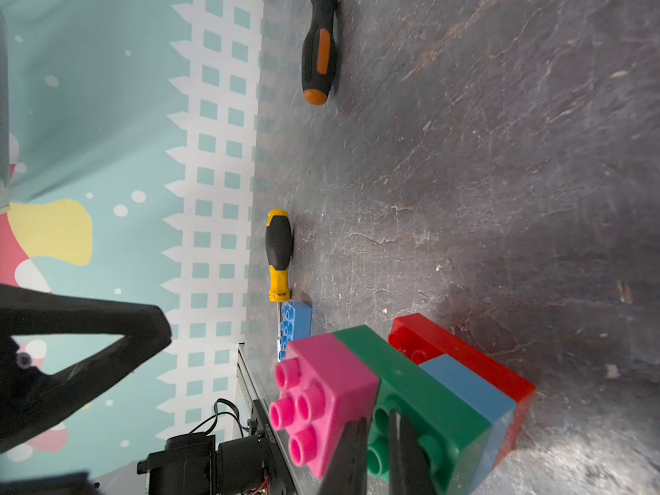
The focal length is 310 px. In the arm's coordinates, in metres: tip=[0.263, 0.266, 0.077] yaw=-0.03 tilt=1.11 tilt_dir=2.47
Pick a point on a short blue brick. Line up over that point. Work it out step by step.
Short blue brick: pixel (465, 384)
Where the gripper would land: (376, 445)
Error right in the picture: about 0.008 m
Error up in the picture: about 0.014 m
Picture right, in the arm's axes = (cos(yaw), sin(yaw)) = (cos(-0.03), sin(-0.03)) = (1.000, -0.030)
Picture up, in the arm's axes = (-sin(yaw), cos(yaw)) = (0.030, 1.000)
Move = error right * picture right + error up * picture up = 0.008 * (1.000, -0.030) + 0.014 * (0.030, 1.000) = (0.008, 0.014) m
Goal = tip + move = (0.263, 0.266) + (0.008, 0.014) = (0.271, 0.280) m
Length of the move = sqrt(0.008^2 + 0.014^2) = 0.016 m
Lined up before moving (within 0.02 m)? 0.016 < 0.02, so yes
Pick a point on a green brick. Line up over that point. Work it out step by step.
Green brick: pixel (450, 426)
Where the gripper would land: (376, 445)
Error right in the picture: about 0.020 m
Error up in the picture: about 0.009 m
Picture right, in the arm's axes = (cos(yaw), sin(yaw)) = (cos(-0.03), sin(-0.03)) = (1.000, -0.030)
Picture up, in the arm's axes = (-sin(yaw), cos(yaw)) = (0.030, 1.000)
Move = error right * picture right + error up * picture up = 0.020 * (1.000, -0.030) + 0.009 * (0.030, 1.000) = (0.020, 0.008) m
Goal = tip + move = (0.263, 0.266) + (0.020, 0.008) = (0.283, 0.274) m
Length of the move = sqrt(0.020^2 + 0.008^2) = 0.022 m
Lined up before moving (within 0.02 m)? 0.022 >= 0.02, so no
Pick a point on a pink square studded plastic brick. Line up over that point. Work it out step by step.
Pink square studded plastic brick: pixel (326, 384)
Where the gripper would land: (376, 445)
Error right in the picture: about -0.002 m
Error up in the picture: about 0.018 m
Picture right, in the arm's axes = (cos(yaw), sin(yaw)) = (cos(-0.03), sin(-0.03)) = (1.000, -0.030)
Picture up, in the arm's axes = (-sin(yaw), cos(yaw)) = (0.030, 1.000)
Move = error right * picture right + error up * picture up = -0.002 * (1.000, -0.030) + 0.018 * (0.030, 1.000) = (-0.001, 0.018) m
Goal = tip + move = (0.263, 0.266) + (-0.001, 0.018) = (0.262, 0.284) m
Length of the move = sqrt((-0.001)^2 + 0.018^2) = 0.018 m
Lined up before moving (within 0.02 m)? 0.018 < 0.02, so yes
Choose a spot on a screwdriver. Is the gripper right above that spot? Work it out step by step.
Screwdriver: pixel (320, 51)
Where the gripper would land: (376, 445)
Error right in the picture: about -0.165 m
Error up in the picture: about 0.253 m
Picture right, in the arm's axes = (cos(yaw), sin(yaw)) = (cos(-0.03), sin(-0.03)) = (1.000, -0.030)
Picture up, in the arm's axes = (-sin(yaw), cos(yaw)) = (0.030, 1.000)
Move = error right * picture right + error up * picture up = -0.165 * (1.000, -0.030) + 0.253 * (0.030, 1.000) = (-0.157, 0.258) m
Goal = tip + move = (0.263, 0.266) + (-0.157, 0.258) = (0.106, 0.524) m
Length of the move = sqrt((-0.157)^2 + 0.258^2) = 0.302 m
Lined up (within 0.02 m)? 0.302 >= 0.02, so no
